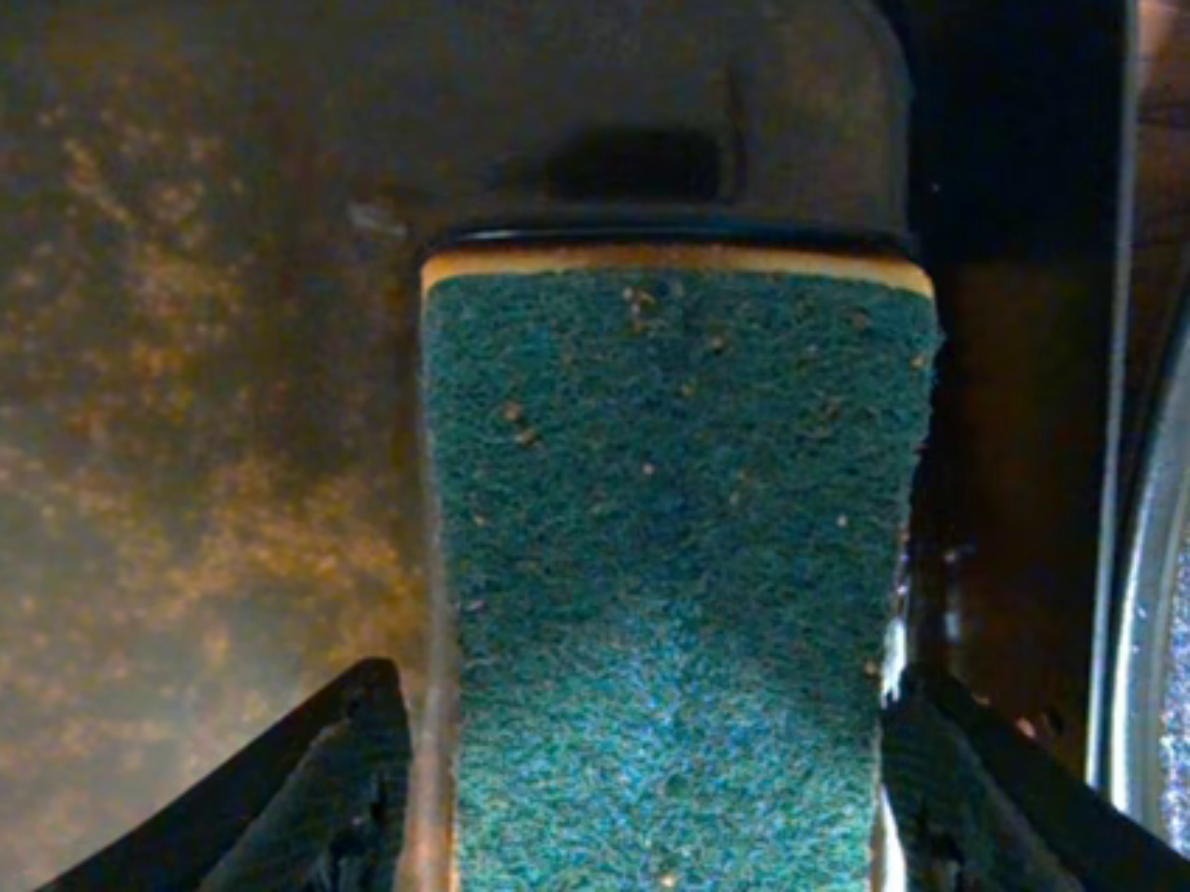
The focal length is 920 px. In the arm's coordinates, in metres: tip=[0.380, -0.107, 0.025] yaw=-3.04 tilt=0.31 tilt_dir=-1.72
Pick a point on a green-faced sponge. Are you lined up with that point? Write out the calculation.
Green-faced sponge: pixel (669, 556)
Going straight down, the gripper lands at: (637, 712)
Error right in the picture: about 0.003 m
Error up in the picture: about 0.019 m
Picture right, in the arm's axes = (cos(yaw), sin(yaw)) = (cos(-3.04), sin(-3.04)) = (-0.995, -0.101)
Picture up, in the arm's axes = (-sin(yaw), cos(yaw)) = (0.101, -0.995)
Move = error right * picture right + error up * picture up = 0.003 * (-0.995, -0.101) + 0.019 * (0.101, -0.995) = (-0.001, -0.019) m
New position = tip + move = (0.380, -0.107) + (-0.001, -0.019) = (0.379, -0.126) m
Distance to move = sqrt((-0.001)^2 + (-0.019)^2) = 0.019 m
Lined up (within 0.02 m)? 0.019 < 0.02, so yes
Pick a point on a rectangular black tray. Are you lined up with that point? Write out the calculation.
Rectangular black tray: pixel (77, 304)
Going straight down, the gripper lands at: (637, 712)
Error right in the picture: about -0.068 m
Error up in the picture: about 0.040 m
Picture right, in the arm's axes = (cos(yaw), sin(yaw)) = (cos(-3.04), sin(-3.04)) = (-0.995, -0.101)
Picture up, in the arm's axes = (-sin(yaw), cos(yaw)) = (0.101, -0.995)
Move = error right * picture right + error up * picture up = -0.068 * (-0.995, -0.101) + 0.040 * (0.101, -0.995) = (0.072, -0.033) m
New position = tip + move = (0.380, -0.107) + (0.072, -0.033) = (0.452, -0.140) m
Distance to move = sqrt(0.072^2 + (-0.033)^2) = 0.079 m
Lined up (within 0.02 m)? 0.079 >= 0.02, so no
